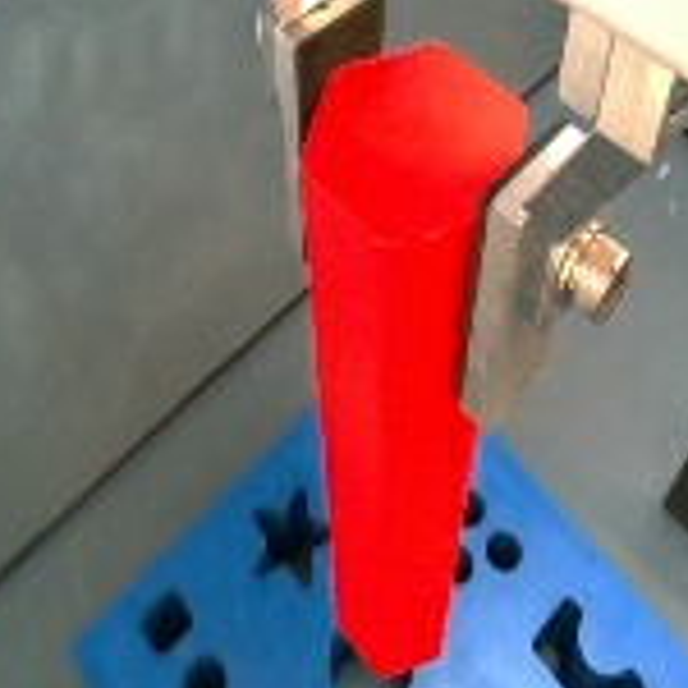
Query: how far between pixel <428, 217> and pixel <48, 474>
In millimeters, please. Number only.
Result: 371
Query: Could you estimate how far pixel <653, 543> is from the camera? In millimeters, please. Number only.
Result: 423
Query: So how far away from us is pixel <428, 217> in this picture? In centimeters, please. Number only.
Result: 12
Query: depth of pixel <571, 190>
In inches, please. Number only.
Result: 4
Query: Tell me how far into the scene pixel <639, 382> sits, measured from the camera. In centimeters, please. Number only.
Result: 48
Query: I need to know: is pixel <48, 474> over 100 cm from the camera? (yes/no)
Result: No.
